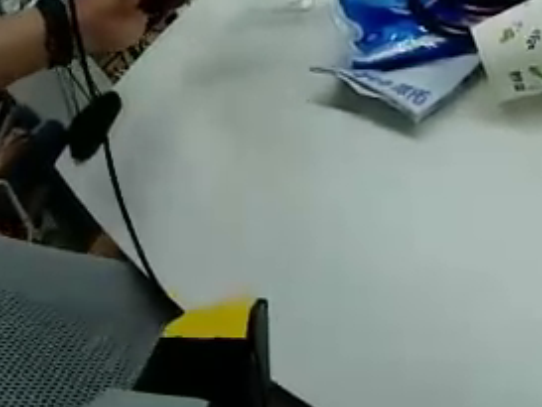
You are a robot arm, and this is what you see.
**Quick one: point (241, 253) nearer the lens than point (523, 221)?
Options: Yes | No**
No

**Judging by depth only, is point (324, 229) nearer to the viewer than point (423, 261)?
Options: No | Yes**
No

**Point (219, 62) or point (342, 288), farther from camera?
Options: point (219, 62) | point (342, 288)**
point (219, 62)

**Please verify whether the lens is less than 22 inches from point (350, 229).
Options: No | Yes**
Yes

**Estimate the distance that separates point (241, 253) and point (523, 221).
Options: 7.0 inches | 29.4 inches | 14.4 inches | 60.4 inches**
7.0 inches

